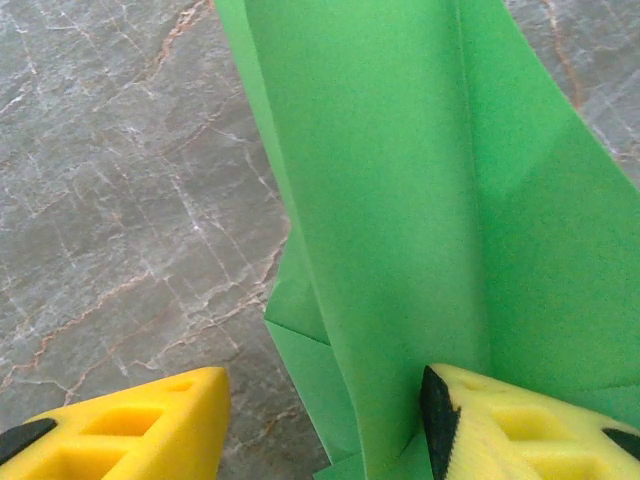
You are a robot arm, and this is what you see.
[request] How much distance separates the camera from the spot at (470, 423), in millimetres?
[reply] That's 64mm.
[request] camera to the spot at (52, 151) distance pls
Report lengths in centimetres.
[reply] Close to 11.5cm.
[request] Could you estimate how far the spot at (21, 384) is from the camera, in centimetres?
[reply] I'd say 10.9cm.
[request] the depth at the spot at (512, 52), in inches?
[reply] Somewhere near 3.8in.
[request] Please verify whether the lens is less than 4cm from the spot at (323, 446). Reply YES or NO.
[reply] NO
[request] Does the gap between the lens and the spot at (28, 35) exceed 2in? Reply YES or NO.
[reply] YES
